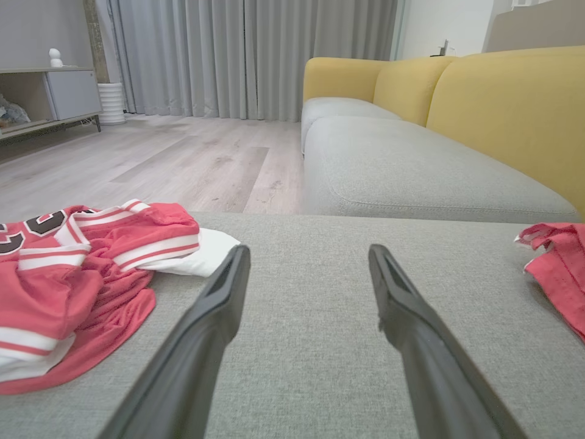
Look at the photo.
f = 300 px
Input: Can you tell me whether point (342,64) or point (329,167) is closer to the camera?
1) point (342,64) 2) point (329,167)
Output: 2) point (329,167)
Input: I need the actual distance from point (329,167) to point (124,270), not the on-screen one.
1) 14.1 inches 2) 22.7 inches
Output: 2) 22.7 inches
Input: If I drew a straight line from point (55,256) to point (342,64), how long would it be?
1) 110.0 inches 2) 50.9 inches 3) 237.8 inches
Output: 1) 110.0 inches
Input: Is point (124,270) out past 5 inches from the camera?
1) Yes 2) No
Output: 1) Yes
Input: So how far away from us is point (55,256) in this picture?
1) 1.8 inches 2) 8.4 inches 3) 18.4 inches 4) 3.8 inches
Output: 2) 8.4 inches
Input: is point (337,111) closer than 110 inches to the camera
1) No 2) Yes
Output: 2) Yes
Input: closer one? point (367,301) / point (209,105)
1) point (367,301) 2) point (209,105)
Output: 1) point (367,301)
